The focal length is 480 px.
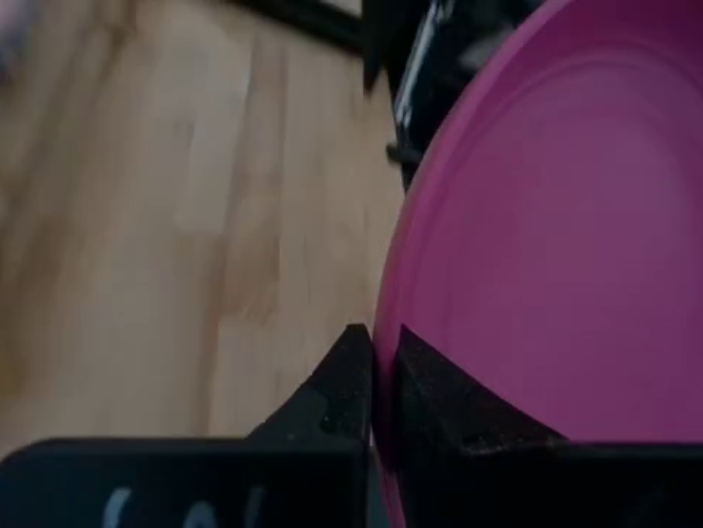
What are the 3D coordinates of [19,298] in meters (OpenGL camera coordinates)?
(-0.219, -0.023, -0.305)

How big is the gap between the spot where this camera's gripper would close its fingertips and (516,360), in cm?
5.1

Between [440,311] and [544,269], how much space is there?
0.040 meters

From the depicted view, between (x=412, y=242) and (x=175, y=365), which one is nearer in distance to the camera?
(x=412, y=242)

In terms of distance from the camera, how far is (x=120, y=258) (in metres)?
0.353

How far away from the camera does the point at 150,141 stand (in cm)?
42.0

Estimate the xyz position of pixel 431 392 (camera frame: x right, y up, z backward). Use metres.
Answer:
(0.012, -0.020, -0.073)

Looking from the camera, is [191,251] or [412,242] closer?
[412,242]

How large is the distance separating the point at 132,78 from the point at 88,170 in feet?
0.404

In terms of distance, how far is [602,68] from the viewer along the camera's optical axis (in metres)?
0.139

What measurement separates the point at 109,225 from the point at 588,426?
0.347m

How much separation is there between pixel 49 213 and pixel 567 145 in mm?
351

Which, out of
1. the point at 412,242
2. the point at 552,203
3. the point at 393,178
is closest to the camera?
the point at 412,242

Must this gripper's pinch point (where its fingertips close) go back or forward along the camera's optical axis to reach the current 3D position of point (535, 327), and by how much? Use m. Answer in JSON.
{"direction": "forward", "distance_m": 0.033}

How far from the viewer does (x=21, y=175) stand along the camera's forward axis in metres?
0.181

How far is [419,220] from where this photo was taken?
9.6cm

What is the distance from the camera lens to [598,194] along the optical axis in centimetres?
14.9

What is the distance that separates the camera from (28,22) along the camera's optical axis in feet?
0.616

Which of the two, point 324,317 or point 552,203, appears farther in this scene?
point 324,317

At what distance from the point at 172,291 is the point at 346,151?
10.69 inches

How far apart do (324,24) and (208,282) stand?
425 mm

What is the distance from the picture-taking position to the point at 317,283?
0.431 metres

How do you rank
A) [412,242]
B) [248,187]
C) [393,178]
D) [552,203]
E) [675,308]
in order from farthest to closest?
[393,178]
[248,187]
[675,308]
[552,203]
[412,242]

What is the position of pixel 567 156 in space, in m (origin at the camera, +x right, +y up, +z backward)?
(0.064, 0.032, -0.141)

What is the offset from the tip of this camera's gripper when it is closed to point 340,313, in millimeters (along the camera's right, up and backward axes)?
(-17, -24, -317)

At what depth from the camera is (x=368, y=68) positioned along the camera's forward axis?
34.9 cm

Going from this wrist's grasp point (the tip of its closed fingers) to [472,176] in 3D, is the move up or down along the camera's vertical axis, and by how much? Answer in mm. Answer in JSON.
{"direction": "up", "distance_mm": 43}
